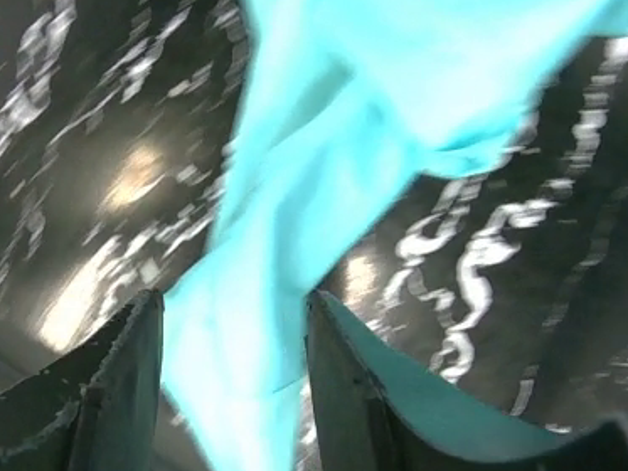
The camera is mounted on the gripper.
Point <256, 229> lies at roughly 379 millimeters from the camera.
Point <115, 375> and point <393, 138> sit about 327 millimeters from each other.
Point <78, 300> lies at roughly 439 millimeters from the camera.
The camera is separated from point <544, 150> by 436 millimeters.
